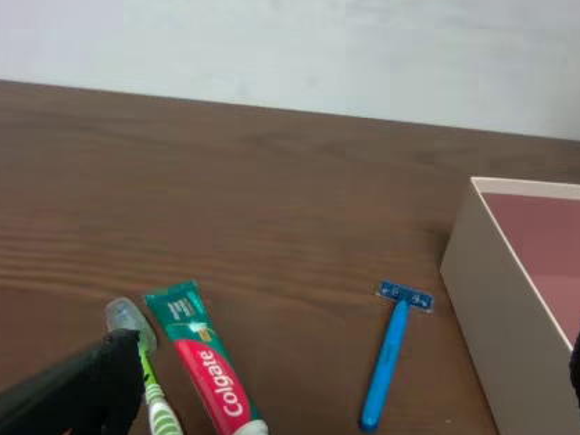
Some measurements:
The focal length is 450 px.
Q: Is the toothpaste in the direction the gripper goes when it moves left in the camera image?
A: yes
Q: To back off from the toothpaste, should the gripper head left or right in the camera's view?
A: right
